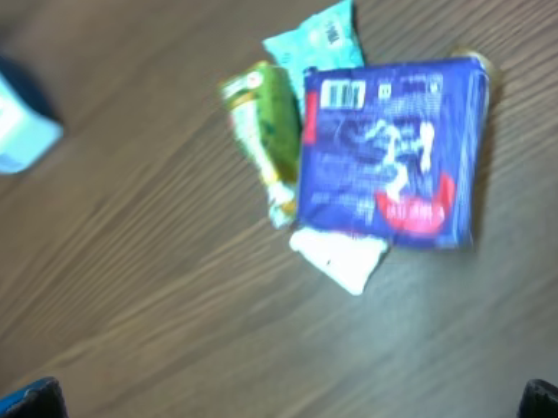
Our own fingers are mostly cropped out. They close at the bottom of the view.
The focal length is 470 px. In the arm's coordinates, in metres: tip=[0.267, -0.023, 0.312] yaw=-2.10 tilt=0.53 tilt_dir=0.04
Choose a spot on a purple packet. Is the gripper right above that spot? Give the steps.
Purple packet: pixel (394, 125)
Spot straight below the gripper: (406, 279)
Offset right in the picture ≈ -0.001 m
Offset up in the picture ≈ 0.113 m
Picture right, in the arm's axes = (cos(yaw), sin(yaw)) = (cos(-2.10), sin(-2.10)) = (-0.505, -0.863)
Picture up, in the arm's axes = (-sin(yaw), cos(yaw)) = (0.863, -0.505)
Move = offset right × picture right + offset up × picture up = -0.001 × (-0.505, -0.863) + 0.113 × (0.863, -0.505) = (0.098, -0.056) m
Goal = tip + move = (0.267, -0.023) + (0.098, -0.056) = (0.365, -0.079) m
Distance to move = √(0.098² + (-0.056)²) = 0.113 m
Lined up (within 0.02 m)? 0.113 ≥ 0.02, so no
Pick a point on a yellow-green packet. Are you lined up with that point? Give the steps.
Yellow-green packet: pixel (256, 92)
Spot straight below the gripper: (406, 279)
Offset right in the picture ≈ -0.122 m
Offset up in the picture ≈ 0.161 m
Picture right, in the arm's axes = (cos(yaw), sin(yaw)) = (cos(-2.10), sin(-2.10)) = (-0.505, -0.863)
Picture up, in the arm's axes = (-sin(yaw), cos(yaw)) = (0.863, -0.505)
Move = offset right × picture right + offset up × picture up = -0.122 × (-0.505, -0.863) + 0.161 × (0.863, -0.505) = (0.201, 0.024) m
Goal = tip + move = (0.267, -0.023) + (0.201, 0.024) = (0.468, 0.001) m
Distance to move = √(0.201² + 0.024²) = 0.202 m
Lined up (within 0.02 m)? 0.202 ≥ 0.02, so no
